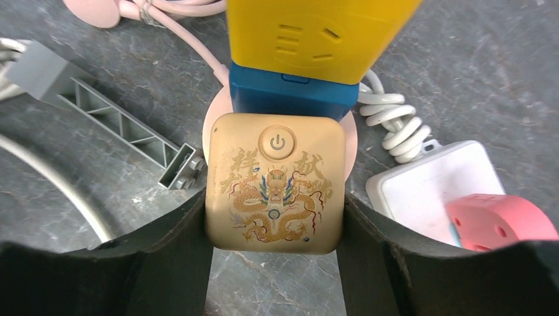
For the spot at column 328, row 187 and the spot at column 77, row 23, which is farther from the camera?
Farther: the spot at column 77, row 23
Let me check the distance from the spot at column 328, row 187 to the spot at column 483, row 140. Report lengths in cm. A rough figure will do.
roughly 18 cm
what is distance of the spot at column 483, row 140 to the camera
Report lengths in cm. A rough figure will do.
Around 22 cm.
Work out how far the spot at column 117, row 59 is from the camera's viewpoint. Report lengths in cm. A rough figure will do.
Roughly 22 cm.
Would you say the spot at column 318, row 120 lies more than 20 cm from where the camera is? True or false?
false
